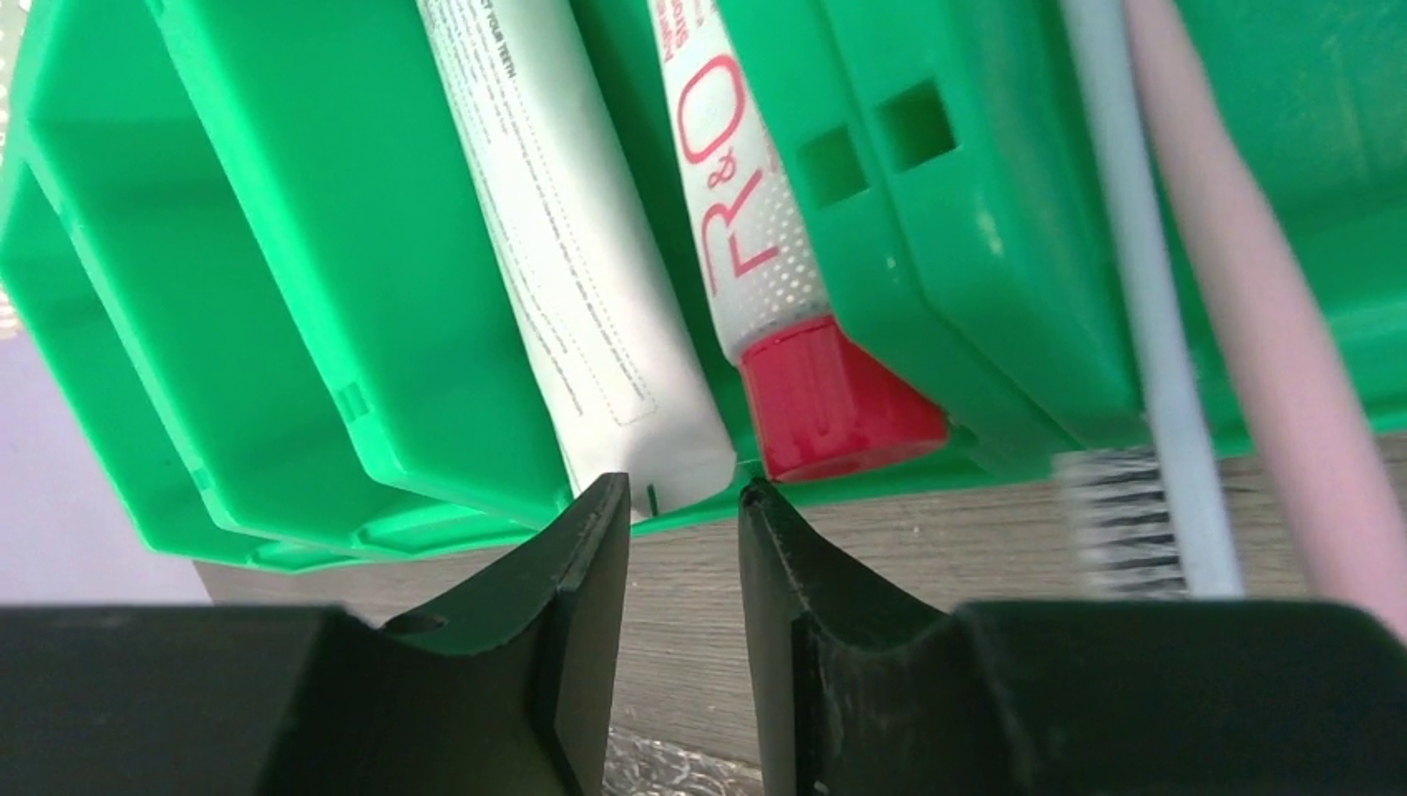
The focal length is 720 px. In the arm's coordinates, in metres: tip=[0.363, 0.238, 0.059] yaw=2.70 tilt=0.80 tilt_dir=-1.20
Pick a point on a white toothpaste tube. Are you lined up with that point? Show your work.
White toothpaste tube: pixel (623, 385)
Going straight down, the gripper lands at: (680, 493)
Gap right in the picture ≈ -0.010 m
Gap up in the picture ≈ 0.023 m
Picture right, in the arm's axes = (cos(yaw), sin(yaw)) = (cos(2.70), sin(2.70)) = (-0.904, 0.427)
Picture up, in the arm's axes = (-sin(yaw), cos(yaw)) = (-0.427, -0.904)
Move = gap right × picture right + gap up × picture up = -0.010 × (-0.904, 0.427) + 0.023 × (-0.427, -0.904) = (-0.001, -0.025) m
New position = tip + move = (0.363, 0.238) + (-0.001, -0.025) = (0.362, 0.213) m
Length of the move = √((-0.001)² + (-0.025)²) = 0.025 m
Lined up (within 0.02 m)? 0.025 ≥ 0.02, so no
